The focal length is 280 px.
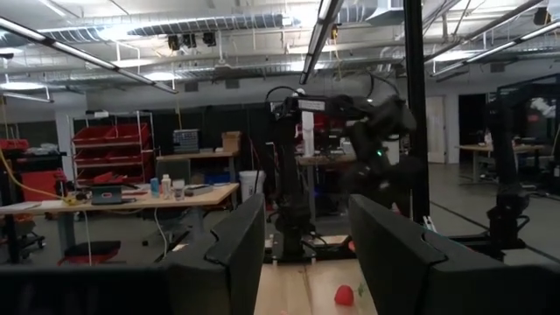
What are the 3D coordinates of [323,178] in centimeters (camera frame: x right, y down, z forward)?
(50.3, 22.7, 344.1)

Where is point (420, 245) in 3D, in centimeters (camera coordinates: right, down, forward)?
(3.2, 2.0, 6.6)

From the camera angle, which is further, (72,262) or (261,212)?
(72,262)

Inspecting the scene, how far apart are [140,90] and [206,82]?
1217 mm

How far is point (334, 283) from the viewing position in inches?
26.45

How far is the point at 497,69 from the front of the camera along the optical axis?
4.957 m

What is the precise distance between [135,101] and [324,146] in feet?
12.298

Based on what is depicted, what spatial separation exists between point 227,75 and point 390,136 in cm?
480.7

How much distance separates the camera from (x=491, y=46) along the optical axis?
13.699 feet

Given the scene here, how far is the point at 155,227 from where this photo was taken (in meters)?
3.682

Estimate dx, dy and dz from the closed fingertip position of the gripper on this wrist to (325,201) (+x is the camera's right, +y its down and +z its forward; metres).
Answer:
(0.505, 0.476, 3.274)

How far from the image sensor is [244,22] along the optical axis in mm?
3392

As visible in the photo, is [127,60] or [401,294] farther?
[127,60]

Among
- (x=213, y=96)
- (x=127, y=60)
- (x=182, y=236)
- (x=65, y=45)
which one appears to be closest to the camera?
(x=182, y=236)

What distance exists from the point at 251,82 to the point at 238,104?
18.47 inches

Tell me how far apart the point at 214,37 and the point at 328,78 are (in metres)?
2.096

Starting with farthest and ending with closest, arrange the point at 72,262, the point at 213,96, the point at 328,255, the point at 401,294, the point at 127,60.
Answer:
the point at 213,96
the point at 127,60
the point at 72,262
the point at 328,255
the point at 401,294

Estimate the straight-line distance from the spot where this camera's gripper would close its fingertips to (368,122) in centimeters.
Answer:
48.1

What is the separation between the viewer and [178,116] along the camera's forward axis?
4587 mm

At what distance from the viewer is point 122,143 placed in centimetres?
422.5

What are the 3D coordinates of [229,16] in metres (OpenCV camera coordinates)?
(-0.612, -1.688, 3.300)

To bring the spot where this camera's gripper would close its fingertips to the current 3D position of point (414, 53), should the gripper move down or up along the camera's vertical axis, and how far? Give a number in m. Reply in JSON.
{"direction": "up", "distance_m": 0.295}

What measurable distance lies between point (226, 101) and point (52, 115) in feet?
9.895

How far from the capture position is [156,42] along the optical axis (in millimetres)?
4107

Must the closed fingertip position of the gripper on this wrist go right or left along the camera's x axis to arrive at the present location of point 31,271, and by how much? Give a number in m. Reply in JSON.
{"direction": "left", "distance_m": 0.041}

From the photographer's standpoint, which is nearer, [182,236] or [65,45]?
[182,236]

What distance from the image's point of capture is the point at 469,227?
119.73 inches
